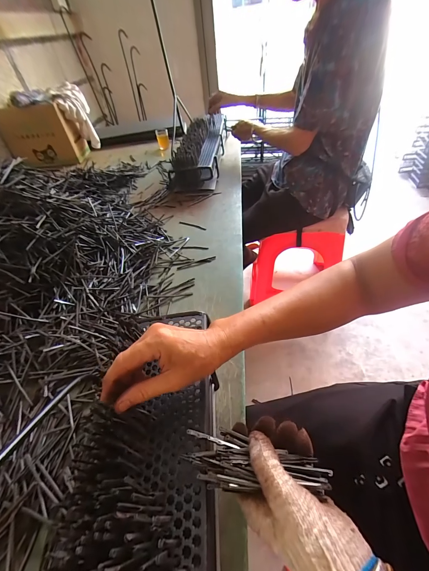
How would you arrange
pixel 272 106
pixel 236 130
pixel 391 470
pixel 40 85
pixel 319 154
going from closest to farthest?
pixel 391 470 < pixel 319 154 < pixel 236 130 < pixel 272 106 < pixel 40 85

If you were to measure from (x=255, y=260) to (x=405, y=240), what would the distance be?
95.3 cm

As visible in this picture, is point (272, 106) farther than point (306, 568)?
Yes

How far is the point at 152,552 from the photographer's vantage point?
0.719ft

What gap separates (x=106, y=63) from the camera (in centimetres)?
163.9

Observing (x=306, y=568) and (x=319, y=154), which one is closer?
(x=306, y=568)

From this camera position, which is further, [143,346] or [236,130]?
[236,130]

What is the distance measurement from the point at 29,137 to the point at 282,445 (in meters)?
1.526

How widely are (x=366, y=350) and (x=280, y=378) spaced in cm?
37.9

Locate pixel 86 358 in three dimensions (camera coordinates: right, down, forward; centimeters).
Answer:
(-22.6, 13.0, 45.2)

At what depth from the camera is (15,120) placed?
1099 mm

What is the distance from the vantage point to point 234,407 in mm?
376

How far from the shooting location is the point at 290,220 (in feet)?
2.928

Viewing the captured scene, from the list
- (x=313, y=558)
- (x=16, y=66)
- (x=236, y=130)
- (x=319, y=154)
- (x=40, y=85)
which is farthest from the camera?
(x=40, y=85)

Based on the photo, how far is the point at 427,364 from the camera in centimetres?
100.2

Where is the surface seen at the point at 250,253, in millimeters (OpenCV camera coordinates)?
(163, -146, 1151)

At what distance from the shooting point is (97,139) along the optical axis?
1.264 m

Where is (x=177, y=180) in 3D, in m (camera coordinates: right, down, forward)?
(-0.126, -0.360, 0.874)

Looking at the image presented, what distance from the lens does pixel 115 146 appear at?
133.6 cm

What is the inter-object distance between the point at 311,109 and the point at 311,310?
0.640 meters

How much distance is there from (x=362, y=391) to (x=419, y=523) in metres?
0.160

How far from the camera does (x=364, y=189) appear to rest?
0.900 meters

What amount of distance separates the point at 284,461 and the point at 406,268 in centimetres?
23.0
